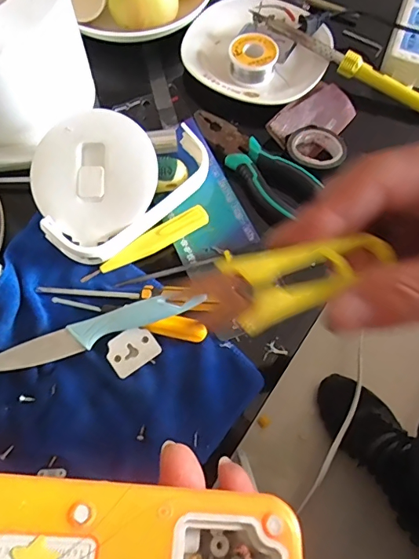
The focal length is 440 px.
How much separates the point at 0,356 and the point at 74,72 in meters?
0.287

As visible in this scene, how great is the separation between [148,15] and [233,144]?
17.2 cm

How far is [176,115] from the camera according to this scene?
1.549 feet

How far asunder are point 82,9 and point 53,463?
0.465m

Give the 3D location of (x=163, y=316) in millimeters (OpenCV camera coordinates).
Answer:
(-38, 31, 365)

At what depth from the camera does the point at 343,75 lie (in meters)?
0.488

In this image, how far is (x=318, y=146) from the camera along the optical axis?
462 millimetres

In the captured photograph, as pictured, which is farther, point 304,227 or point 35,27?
point 35,27

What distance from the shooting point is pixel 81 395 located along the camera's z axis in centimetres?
35.4

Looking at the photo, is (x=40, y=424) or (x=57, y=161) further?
(x=57, y=161)

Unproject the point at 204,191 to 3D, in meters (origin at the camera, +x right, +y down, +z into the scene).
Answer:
(-0.005, -0.088, 0.439)

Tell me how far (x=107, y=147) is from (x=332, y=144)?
22.3 cm

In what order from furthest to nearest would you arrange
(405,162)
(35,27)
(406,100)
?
1. (406,100)
2. (35,27)
3. (405,162)

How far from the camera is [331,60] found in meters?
0.485

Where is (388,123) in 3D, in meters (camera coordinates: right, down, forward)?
(0.207, -0.181, 0.512)

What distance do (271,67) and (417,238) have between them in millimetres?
361

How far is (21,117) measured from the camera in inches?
16.05

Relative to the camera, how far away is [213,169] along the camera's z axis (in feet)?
1.455

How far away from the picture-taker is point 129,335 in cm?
36.8

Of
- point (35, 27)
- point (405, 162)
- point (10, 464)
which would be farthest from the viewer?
point (35, 27)

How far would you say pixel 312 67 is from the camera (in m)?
0.496

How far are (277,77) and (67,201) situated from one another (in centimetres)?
27.1

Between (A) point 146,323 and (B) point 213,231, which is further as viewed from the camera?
(B) point 213,231
